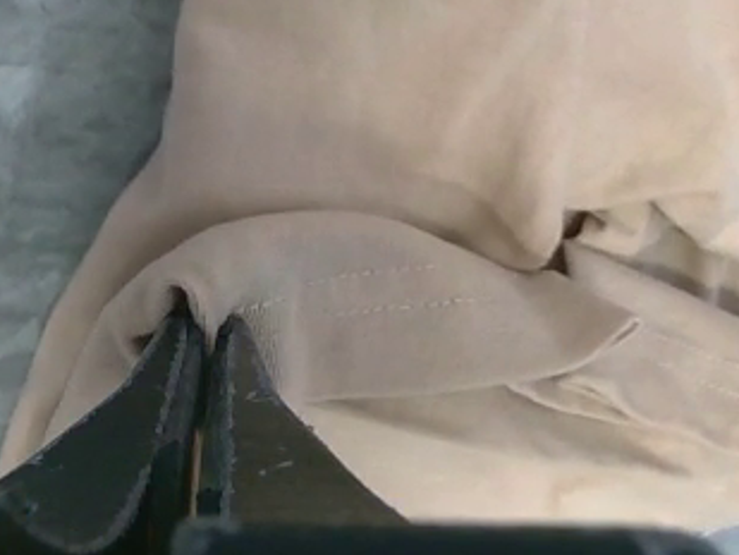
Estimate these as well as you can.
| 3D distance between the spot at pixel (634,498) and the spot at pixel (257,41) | 6.5 in |
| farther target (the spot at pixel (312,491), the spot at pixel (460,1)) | The spot at pixel (460,1) |
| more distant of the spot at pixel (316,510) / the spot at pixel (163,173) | The spot at pixel (163,173) |
